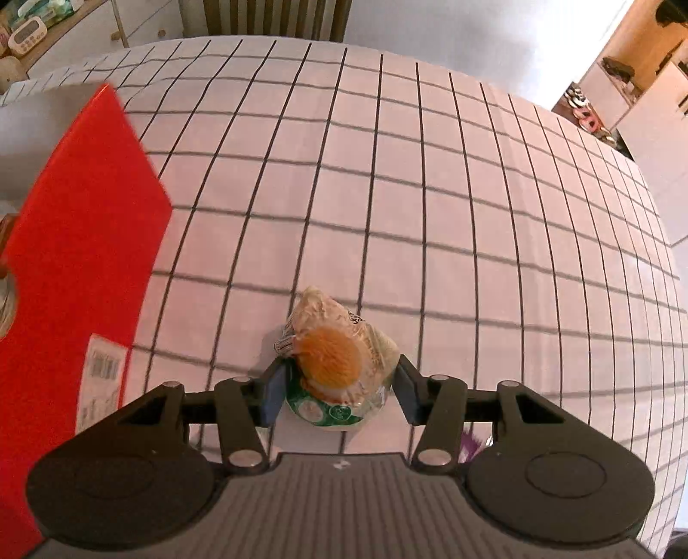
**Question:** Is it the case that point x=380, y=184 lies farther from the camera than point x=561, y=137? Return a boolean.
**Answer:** False

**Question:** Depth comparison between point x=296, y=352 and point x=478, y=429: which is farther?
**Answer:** point x=478, y=429

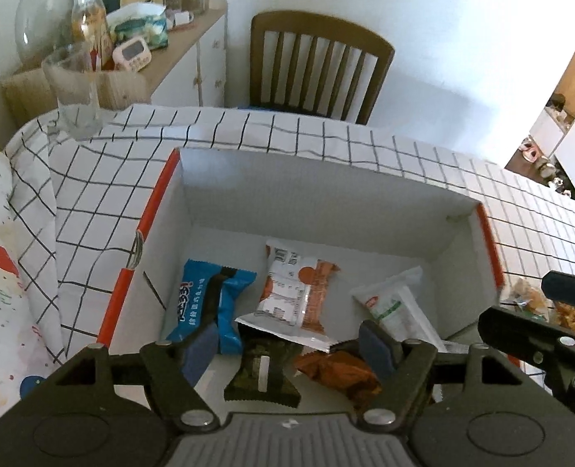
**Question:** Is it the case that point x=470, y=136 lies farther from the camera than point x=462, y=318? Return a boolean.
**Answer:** True

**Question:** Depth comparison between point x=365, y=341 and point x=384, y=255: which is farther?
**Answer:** point x=384, y=255

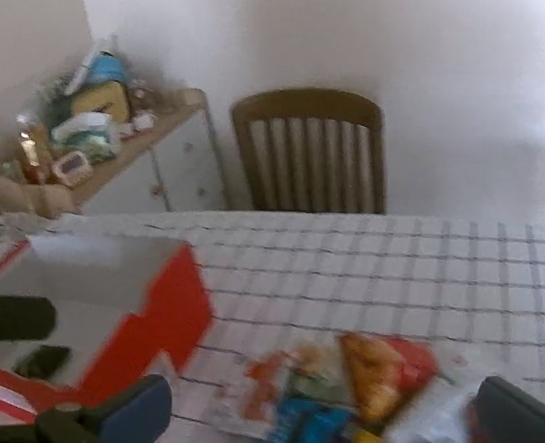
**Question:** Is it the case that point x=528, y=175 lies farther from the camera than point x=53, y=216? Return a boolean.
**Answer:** True

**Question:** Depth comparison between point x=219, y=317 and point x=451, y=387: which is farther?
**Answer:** point x=219, y=317

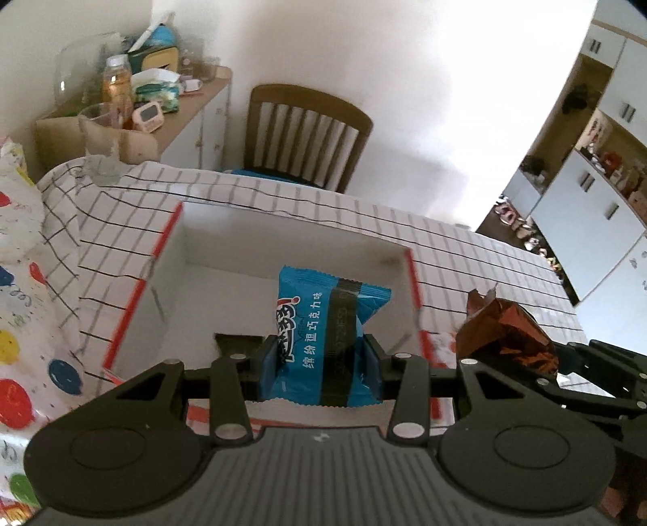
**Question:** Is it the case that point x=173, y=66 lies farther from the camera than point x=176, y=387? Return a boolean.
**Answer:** True

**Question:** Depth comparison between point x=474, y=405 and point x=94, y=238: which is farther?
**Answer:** point x=94, y=238

